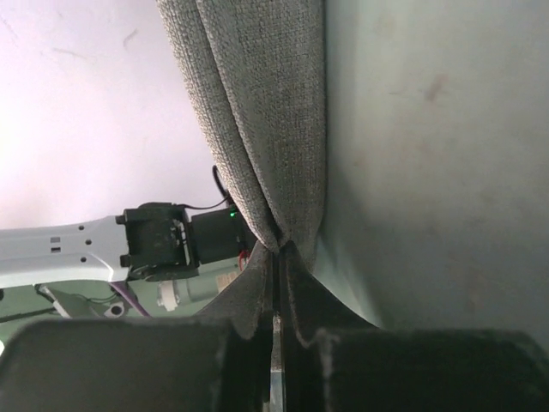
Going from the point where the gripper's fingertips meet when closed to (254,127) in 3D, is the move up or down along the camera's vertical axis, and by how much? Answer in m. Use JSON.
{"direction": "up", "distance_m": 0.040}

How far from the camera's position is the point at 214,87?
0.10m

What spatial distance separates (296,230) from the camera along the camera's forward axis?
0.14 m

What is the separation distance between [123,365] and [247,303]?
2.14 inches

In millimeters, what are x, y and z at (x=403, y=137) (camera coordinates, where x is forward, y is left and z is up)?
(81, -29, 15)

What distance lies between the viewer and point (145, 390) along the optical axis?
3.0 centimetres

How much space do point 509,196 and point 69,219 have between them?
0.83m

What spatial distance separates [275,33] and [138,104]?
0.60m

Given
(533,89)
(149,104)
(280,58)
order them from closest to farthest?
(533,89) < (280,58) < (149,104)

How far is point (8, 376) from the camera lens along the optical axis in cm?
3.1

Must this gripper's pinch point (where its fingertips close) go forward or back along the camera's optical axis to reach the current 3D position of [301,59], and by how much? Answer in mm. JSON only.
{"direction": "back", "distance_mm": 37}

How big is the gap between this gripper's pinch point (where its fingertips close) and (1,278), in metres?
0.33

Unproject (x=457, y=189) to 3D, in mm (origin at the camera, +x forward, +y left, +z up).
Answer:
(66, -33, 3)

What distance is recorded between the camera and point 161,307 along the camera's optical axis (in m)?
0.88

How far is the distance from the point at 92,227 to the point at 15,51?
35.3cm

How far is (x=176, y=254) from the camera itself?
42.3 centimetres

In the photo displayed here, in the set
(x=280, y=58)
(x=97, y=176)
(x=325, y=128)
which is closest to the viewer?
(x=280, y=58)

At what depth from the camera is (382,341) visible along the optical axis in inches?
1.26

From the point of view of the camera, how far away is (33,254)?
360 mm

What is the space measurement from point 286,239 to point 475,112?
0.276 feet

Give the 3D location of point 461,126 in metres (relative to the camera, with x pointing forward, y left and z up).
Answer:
(0.061, -0.031, 0.013)

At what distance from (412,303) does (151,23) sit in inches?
24.18

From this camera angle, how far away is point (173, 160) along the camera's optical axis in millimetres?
733

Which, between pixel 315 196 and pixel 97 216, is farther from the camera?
pixel 97 216

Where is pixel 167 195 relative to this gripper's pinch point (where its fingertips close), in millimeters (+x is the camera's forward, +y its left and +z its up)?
(629, 225, 39)

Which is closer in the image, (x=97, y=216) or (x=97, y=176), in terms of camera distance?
(x=97, y=176)
